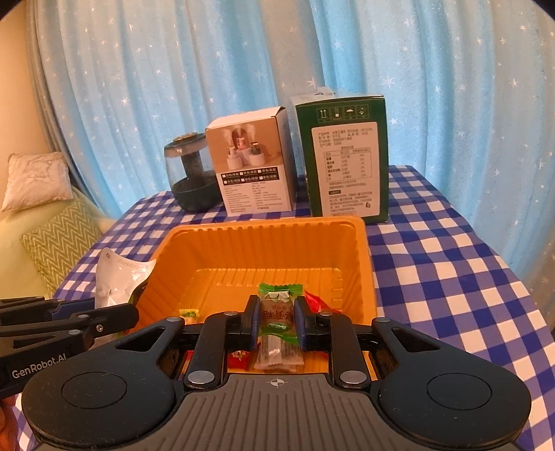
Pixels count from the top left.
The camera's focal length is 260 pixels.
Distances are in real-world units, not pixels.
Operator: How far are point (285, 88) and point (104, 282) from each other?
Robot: ~56.7cm
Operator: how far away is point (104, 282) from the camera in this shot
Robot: 16.7cm.
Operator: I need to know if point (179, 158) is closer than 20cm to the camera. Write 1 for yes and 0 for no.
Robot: 0
